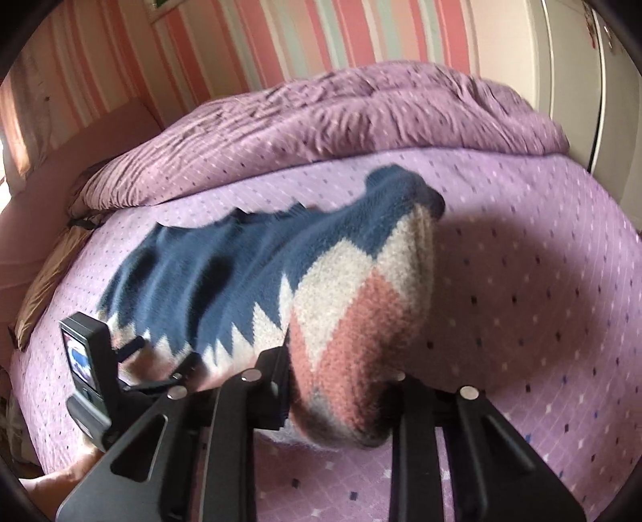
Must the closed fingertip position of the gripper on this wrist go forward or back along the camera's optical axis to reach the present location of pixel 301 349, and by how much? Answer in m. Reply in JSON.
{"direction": "back", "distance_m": 0.045}

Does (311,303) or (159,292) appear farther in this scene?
(159,292)

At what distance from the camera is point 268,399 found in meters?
0.069

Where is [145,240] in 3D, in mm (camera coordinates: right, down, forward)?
(-343, -45, 389)

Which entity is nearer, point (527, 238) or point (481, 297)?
point (481, 297)

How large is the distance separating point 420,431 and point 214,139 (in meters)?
0.705

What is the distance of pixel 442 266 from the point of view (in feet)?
0.862

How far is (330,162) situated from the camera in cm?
51.1

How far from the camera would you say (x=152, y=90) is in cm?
116.0

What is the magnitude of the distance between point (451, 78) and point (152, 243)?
0.856 meters

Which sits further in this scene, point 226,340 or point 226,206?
point 226,206

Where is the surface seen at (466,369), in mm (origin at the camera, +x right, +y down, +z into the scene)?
(133, 96, 183)

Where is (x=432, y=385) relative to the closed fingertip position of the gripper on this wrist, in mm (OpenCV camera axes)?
(97, 71, 55)

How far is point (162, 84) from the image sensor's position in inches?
44.61

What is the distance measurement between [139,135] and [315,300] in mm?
1975

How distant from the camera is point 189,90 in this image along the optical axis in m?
1.188

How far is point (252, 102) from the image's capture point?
60.9 centimetres

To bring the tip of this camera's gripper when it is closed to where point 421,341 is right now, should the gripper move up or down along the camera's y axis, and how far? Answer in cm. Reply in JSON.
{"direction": "down", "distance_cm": 3.8}

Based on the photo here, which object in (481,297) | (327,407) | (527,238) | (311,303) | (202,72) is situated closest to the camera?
(327,407)

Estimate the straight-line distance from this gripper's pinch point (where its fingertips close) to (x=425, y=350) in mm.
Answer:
134

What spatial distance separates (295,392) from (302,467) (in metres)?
0.158

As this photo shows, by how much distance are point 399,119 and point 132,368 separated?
0.633m

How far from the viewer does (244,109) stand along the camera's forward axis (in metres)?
0.598

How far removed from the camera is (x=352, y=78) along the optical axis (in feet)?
1.790

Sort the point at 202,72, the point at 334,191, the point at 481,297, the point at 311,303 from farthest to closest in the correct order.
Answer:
the point at 202,72 > the point at 334,191 > the point at 481,297 > the point at 311,303

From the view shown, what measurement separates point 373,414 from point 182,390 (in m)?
0.062

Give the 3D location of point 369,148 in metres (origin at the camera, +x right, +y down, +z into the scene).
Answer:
(0.107, -0.256, 0.499)
